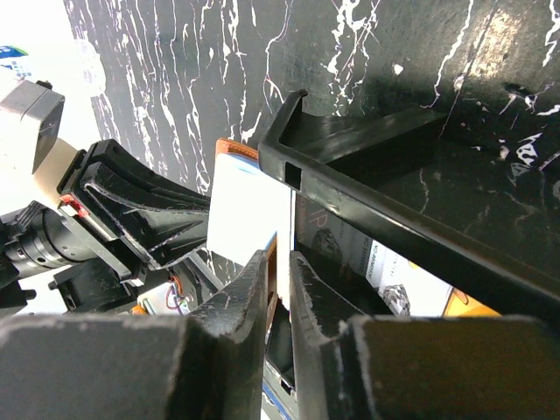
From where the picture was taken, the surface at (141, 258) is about 27.4 centimeters away.
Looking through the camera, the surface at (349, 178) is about 9.2 centimeters away.
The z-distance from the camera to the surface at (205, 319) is 7.5 centimeters.
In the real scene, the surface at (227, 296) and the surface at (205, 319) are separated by 1.8 centimeters, point to point.
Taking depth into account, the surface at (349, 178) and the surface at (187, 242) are 22.4 centimeters apart.
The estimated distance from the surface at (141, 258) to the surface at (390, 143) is 22.6 centimeters.
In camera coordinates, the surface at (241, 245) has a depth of 26.5 centimeters.
